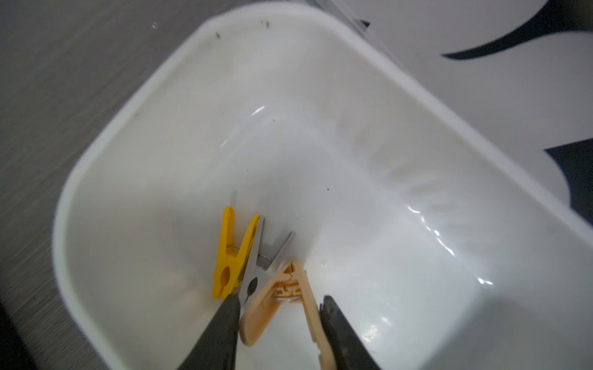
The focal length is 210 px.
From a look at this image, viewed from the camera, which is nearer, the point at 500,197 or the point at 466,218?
the point at 500,197

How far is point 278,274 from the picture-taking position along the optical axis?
0.428 ft

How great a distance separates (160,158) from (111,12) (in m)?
0.159

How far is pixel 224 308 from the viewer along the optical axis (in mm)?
83

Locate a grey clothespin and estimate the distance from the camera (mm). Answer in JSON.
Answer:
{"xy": [253, 278], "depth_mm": 135}

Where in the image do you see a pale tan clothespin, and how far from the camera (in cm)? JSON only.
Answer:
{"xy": [276, 288], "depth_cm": 12.2}

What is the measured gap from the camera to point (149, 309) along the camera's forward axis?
0.112m

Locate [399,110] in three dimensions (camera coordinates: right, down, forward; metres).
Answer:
(0.054, -0.033, 0.097)

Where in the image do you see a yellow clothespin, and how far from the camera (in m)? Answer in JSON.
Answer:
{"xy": [232, 256], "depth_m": 0.137}

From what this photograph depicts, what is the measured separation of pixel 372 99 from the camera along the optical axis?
0.341ft

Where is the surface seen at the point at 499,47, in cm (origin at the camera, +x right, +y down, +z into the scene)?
(14.7, -8.9, 14.2)

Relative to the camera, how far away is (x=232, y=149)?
15.1cm

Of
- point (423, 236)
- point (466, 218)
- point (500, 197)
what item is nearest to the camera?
point (500, 197)

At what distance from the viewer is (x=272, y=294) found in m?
0.120

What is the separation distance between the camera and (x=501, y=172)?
0.084m

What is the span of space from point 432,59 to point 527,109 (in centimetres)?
6.8

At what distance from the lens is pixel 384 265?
0.466 feet

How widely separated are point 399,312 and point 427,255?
4.0cm

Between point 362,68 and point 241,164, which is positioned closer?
point 362,68

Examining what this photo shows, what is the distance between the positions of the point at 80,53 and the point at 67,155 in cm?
8.4
